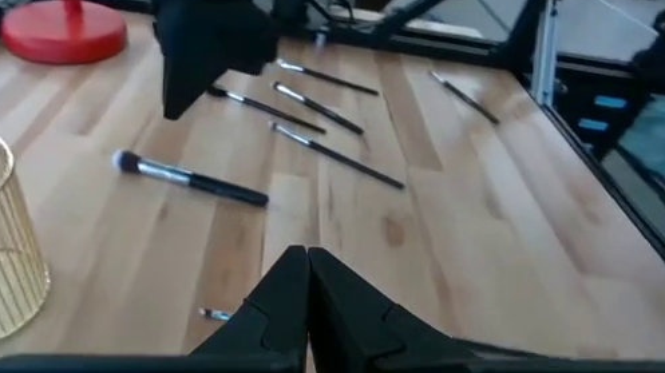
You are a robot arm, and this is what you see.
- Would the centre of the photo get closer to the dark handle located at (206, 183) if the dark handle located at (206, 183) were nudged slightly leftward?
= no
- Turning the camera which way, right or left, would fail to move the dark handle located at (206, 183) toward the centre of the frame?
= right
